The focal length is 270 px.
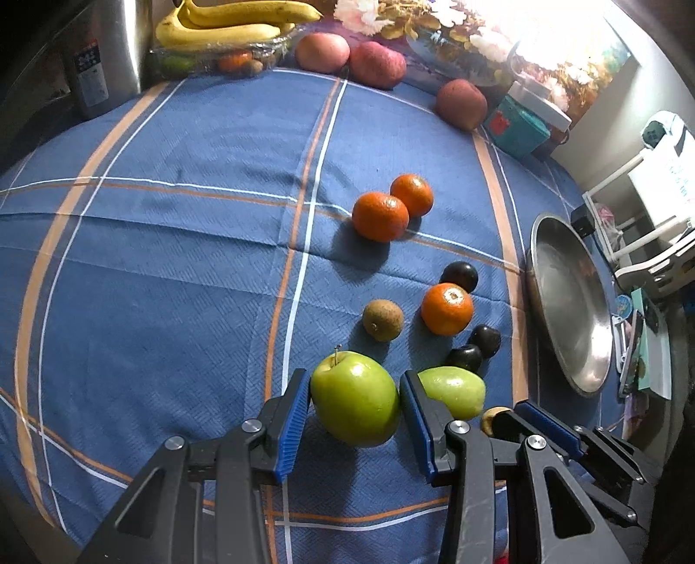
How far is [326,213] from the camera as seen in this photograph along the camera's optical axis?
7.47 inches

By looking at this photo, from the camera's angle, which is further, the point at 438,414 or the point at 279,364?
the point at 279,364

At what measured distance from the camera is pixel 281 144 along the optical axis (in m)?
0.20

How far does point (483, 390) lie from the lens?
154 millimetres

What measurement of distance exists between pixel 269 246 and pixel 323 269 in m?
0.04

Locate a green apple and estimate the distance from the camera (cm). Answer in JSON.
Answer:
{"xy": [354, 399], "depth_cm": 10.6}

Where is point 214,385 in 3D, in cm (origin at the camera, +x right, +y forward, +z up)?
(-8.0, 13.5, -4.6)

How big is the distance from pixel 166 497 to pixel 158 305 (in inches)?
5.09

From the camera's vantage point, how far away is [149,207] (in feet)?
0.49

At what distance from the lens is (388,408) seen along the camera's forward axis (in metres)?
0.11

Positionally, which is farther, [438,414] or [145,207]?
[145,207]

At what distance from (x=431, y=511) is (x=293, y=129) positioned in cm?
34.5

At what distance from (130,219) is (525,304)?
36.5cm

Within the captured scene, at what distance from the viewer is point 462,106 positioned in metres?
0.26

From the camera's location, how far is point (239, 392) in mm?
139

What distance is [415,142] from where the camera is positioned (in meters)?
0.25

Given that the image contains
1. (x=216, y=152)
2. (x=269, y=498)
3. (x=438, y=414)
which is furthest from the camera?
(x=216, y=152)

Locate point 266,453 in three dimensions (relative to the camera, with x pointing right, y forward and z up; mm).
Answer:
(-26, 69, -45)
